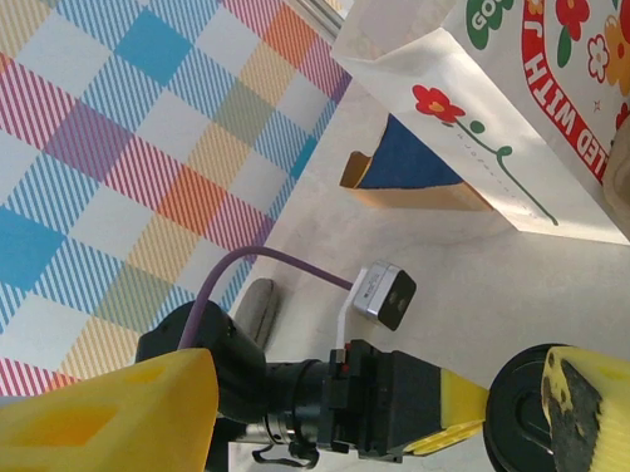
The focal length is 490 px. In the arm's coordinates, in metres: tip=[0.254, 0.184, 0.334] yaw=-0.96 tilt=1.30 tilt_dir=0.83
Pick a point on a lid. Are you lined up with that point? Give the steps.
Lid: at (522, 443)
Going straight down, the gripper lands: below the picture
Gap right in the picture ≈ -0.068 m
Gap up in the picture ≈ 0.049 m
Picture right, in the arm's axes = (cos(yaw), sin(yaw)) = (cos(-0.96), sin(-0.96)) = (0.574, -0.819)
Picture up, in the arm's axes = (-sin(yaw), cos(yaw)) = (0.819, 0.574)
Move = gap right × picture right + gap up × picture up = -0.068 × (0.574, -0.819) + 0.049 × (0.819, 0.574) = (0.001, 0.084) m
New position = tip + move = (0.254, 0.184) + (0.001, 0.084) = (0.255, 0.268) m
Distance to move = √(0.001² + 0.084²) = 0.084 m
Lined up (within 0.02 m)? 0.084 ≥ 0.02, so no
